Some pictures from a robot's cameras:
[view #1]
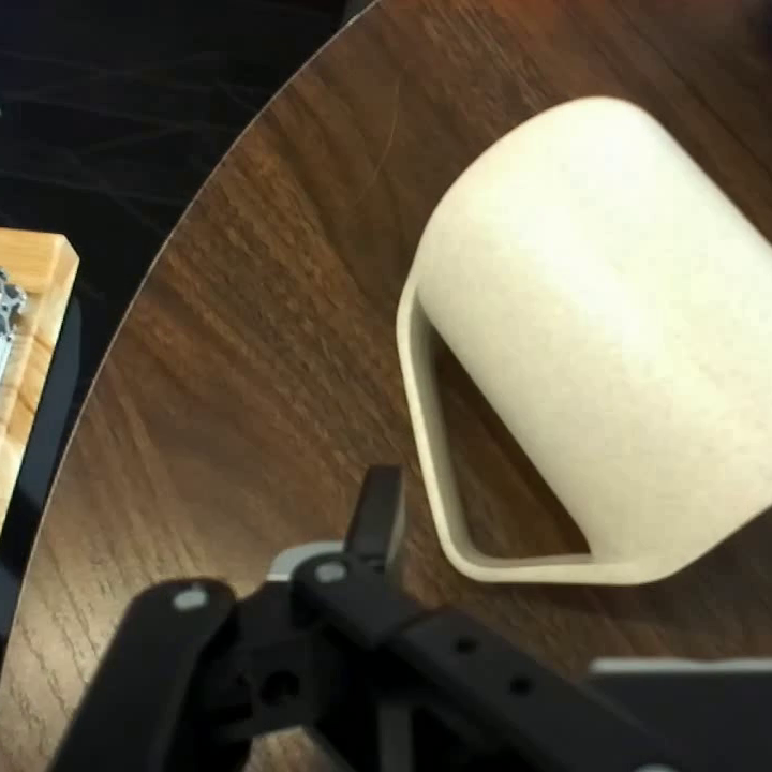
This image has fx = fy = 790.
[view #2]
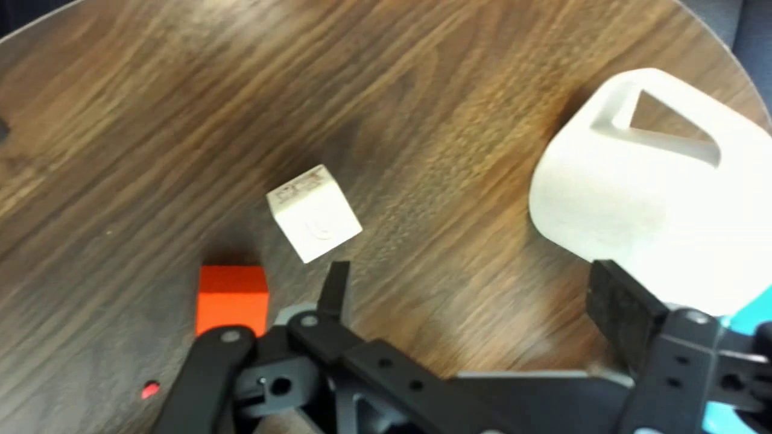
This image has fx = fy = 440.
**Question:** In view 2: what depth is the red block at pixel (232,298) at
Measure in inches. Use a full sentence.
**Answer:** The z-distance from the camera to the red block at pixel (232,298) is 7.7 inches.

